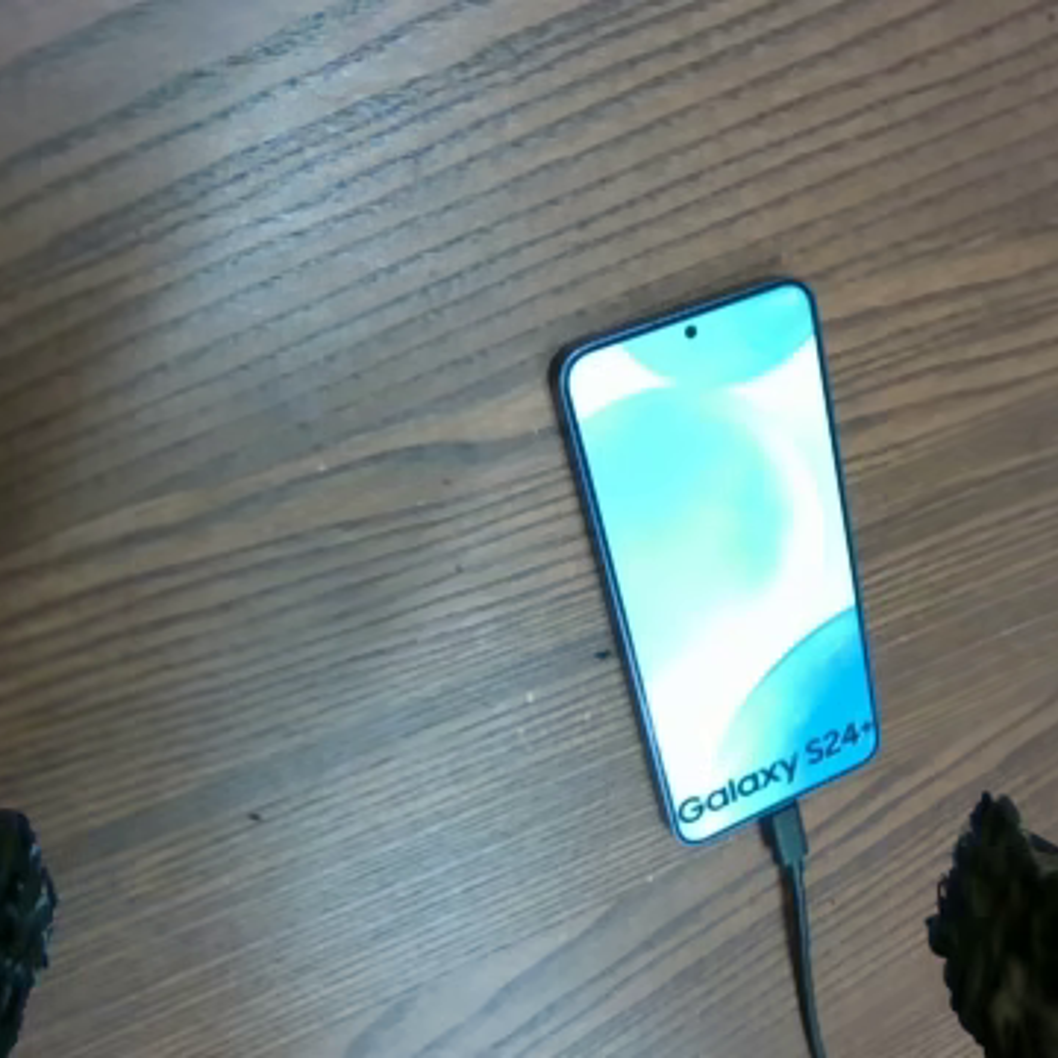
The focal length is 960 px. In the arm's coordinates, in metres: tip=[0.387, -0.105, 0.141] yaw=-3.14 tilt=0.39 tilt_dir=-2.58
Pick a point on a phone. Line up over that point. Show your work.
Phone: at (692, 392)
Where the gripper would land: (305, 520)
Gap right in the image ~ 0.099 m
Gap up in the image ~ 0.030 m
Image right, in the arm's axes = (cos(yaw), sin(yaw)) = (cos(-3.14), sin(-3.14)) = (-1.000, -0.002)
Image up, in the arm's axes = (-sin(yaw), cos(yaw)) = (0.002, -1.000)
Move = gap right * image right + gap up * image up = 0.099 * (-1.000, -0.002) + 0.030 * (0.002, -1.000) = (-0.099, -0.030) m
Goal = tip + move = (0.387, -0.105) + (-0.099, -0.030) = (0.288, -0.135) m
Length of the move = sqrt((-0.099)**2 + (-0.030)**2) = 0.103 m
Lined up already (within 0.02 m)? 0.103 >= 0.02, so no
